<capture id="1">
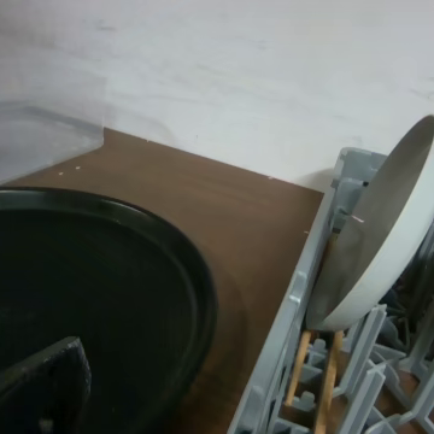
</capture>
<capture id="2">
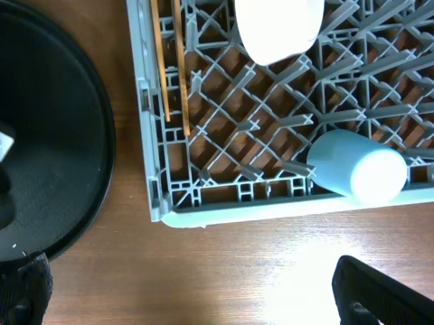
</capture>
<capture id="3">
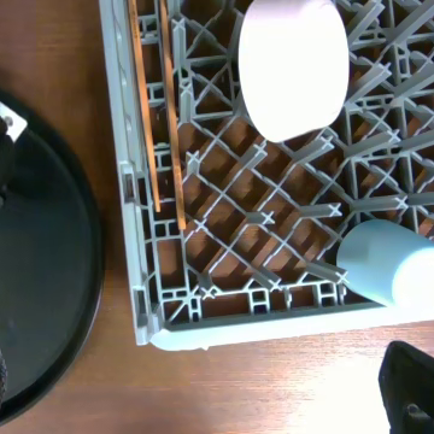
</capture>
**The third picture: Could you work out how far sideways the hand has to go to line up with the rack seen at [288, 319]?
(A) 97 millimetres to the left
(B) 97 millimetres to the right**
B

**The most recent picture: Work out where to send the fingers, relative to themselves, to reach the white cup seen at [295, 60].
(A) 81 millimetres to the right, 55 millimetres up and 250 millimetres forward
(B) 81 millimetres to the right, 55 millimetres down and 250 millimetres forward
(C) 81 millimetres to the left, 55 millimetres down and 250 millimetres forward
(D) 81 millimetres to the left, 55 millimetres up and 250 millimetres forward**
A

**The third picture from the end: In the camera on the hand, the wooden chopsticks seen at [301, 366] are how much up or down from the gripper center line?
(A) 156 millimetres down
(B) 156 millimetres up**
A

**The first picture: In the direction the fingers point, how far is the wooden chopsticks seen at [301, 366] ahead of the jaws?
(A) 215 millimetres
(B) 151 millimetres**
B

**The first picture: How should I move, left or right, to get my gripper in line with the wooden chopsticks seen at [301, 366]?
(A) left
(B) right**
B

